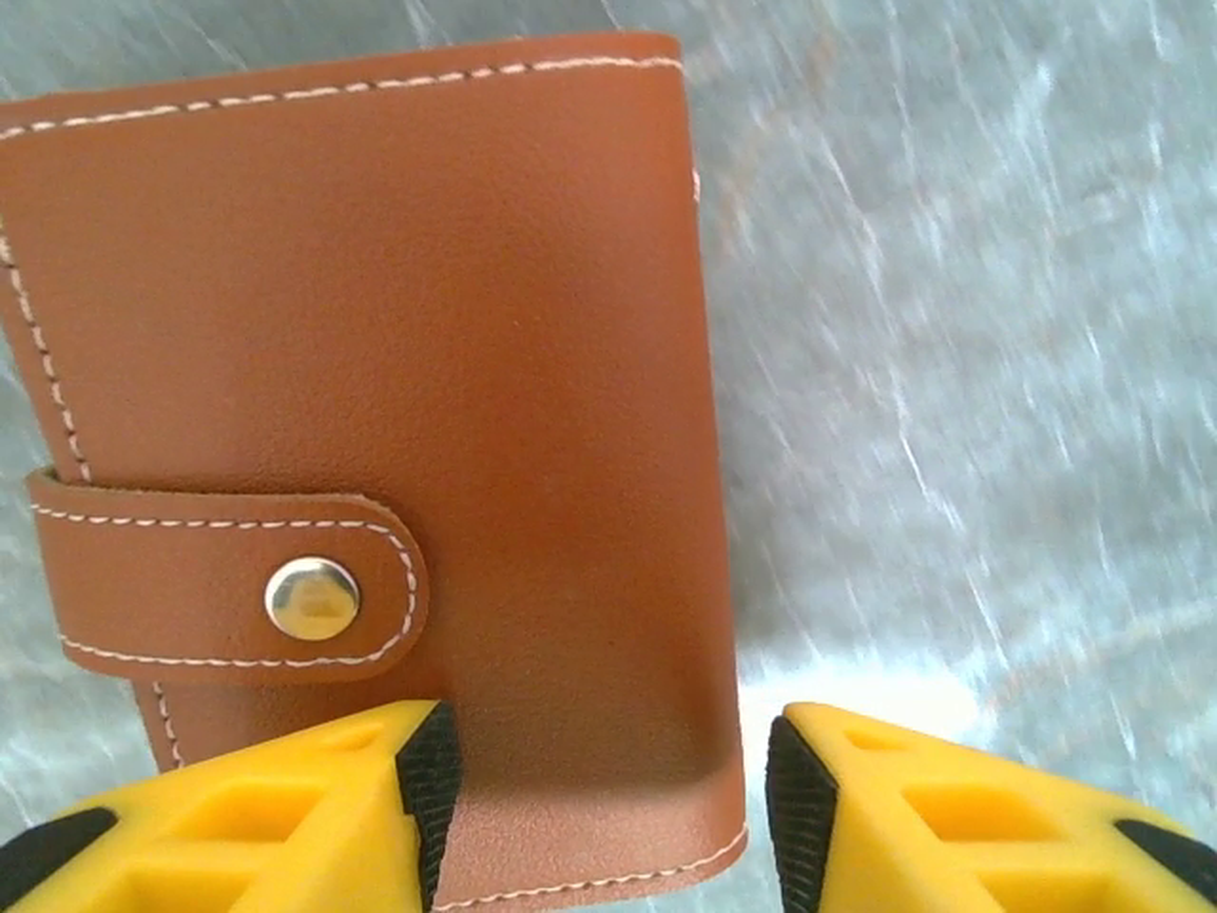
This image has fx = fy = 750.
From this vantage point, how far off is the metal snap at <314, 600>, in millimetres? 81
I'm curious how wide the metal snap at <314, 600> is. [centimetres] 1.0
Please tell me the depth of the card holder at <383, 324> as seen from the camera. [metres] 0.077
